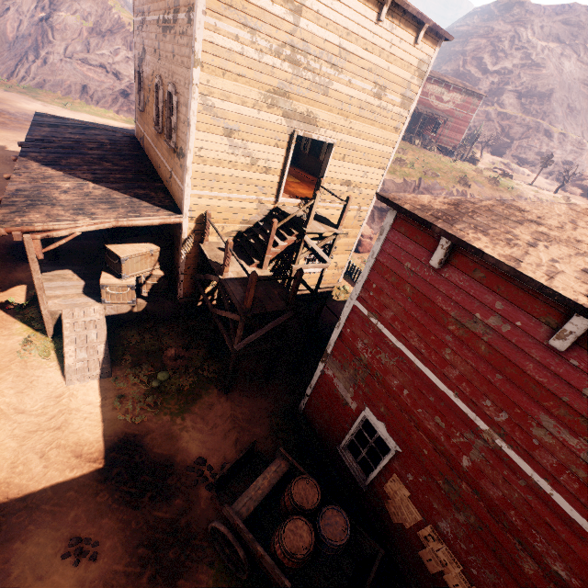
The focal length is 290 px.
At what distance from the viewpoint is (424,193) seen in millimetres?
26438

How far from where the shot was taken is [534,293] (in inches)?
141

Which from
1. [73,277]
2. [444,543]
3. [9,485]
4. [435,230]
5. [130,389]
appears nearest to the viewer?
[435,230]

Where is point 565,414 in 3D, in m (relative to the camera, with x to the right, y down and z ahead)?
(3.19, 1.42, 3.45)

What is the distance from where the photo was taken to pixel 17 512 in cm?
588

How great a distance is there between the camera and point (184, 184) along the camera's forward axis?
28.5ft

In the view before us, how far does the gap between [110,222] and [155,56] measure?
21.7 ft

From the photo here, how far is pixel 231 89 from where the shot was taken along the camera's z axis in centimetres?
779

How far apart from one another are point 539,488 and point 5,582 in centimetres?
864

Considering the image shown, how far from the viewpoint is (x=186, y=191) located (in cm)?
876

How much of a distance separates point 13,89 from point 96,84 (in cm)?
889

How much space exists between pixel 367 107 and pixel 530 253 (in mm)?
8719

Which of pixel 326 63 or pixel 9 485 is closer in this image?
pixel 9 485

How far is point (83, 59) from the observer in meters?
38.7

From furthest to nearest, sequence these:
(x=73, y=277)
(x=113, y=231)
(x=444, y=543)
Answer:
(x=113, y=231), (x=73, y=277), (x=444, y=543)

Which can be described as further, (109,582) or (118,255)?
(118,255)

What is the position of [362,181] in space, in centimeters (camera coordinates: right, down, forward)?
(279, -458, 1197)

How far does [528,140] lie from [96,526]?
210 ft

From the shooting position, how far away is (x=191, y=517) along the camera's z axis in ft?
21.5

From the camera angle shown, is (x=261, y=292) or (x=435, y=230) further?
(x=261, y=292)

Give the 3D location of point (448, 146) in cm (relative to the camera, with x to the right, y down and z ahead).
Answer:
(2045, -1948, 3884)

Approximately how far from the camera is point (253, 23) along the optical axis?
23.6ft

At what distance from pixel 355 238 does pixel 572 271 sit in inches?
422
